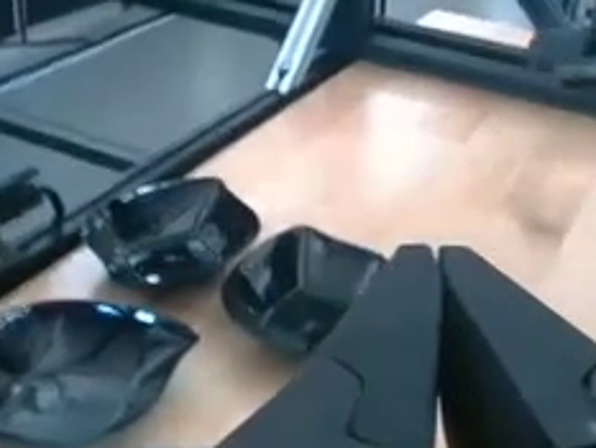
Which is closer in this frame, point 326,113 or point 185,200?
point 185,200

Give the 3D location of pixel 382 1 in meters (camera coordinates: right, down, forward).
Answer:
(0.076, -0.197, 0.719)

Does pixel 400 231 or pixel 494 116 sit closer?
pixel 400 231

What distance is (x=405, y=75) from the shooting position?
27.87 inches

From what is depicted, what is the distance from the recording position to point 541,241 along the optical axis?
19.54 inches

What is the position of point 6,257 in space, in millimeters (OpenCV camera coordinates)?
(-145, 16, 428)

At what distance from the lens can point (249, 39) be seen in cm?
76.8

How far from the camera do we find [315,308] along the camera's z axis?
0.407 metres

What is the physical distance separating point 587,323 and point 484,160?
178 millimetres

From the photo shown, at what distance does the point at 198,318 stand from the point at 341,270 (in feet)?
0.245

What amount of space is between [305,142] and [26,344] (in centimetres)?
28.3

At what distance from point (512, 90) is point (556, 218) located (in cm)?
19.2

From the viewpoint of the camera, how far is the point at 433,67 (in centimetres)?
70.5

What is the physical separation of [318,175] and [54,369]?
0.803 feet

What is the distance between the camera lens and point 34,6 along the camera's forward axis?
9.322ft

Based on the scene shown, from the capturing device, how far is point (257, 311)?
0.394 m

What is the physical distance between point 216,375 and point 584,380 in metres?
0.327

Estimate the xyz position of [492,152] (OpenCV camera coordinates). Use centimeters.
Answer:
(14.2, -5.2, 59.2)

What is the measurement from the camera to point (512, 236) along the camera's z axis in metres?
0.498

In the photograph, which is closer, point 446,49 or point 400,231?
point 400,231

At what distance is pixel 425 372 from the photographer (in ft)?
0.236
